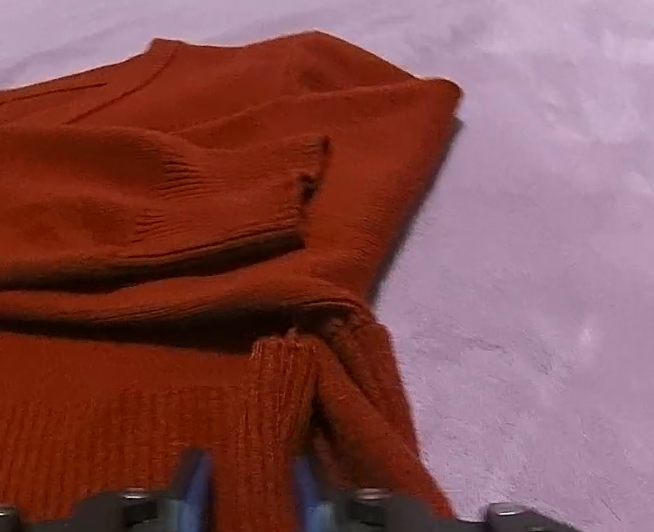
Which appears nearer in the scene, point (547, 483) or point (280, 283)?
point (547, 483)

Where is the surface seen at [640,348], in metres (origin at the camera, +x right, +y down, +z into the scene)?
(0.102, 0.024, 0.183)

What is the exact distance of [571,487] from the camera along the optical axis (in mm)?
149

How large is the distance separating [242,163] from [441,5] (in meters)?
0.23

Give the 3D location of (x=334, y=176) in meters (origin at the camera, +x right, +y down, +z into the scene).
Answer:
(0.003, -0.034, 0.238)

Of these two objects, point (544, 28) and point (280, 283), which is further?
point (544, 28)

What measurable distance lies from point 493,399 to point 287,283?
69mm

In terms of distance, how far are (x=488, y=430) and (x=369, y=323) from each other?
0.05m

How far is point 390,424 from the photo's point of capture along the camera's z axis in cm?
14.6

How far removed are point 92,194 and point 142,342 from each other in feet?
0.28

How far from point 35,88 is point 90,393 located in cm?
25.2

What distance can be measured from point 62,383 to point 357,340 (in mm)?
94

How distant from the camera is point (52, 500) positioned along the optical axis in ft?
0.44

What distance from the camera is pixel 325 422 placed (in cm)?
14.9

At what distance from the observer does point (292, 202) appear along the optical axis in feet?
0.71

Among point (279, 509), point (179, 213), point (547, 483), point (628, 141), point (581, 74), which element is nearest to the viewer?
point (279, 509)

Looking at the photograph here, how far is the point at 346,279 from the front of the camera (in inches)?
7.59

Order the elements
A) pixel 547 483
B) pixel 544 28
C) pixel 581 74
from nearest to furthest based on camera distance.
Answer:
pixel 547 483 < pixel 581 74 < pixel 544 28

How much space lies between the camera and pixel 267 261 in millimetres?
202

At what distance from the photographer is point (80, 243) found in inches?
8.86

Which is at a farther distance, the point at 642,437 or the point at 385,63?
the point at 385,63

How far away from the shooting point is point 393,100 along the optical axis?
10.47 inches

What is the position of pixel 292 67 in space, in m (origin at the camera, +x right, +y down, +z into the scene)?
(-0.016, -0.100, 0.303)
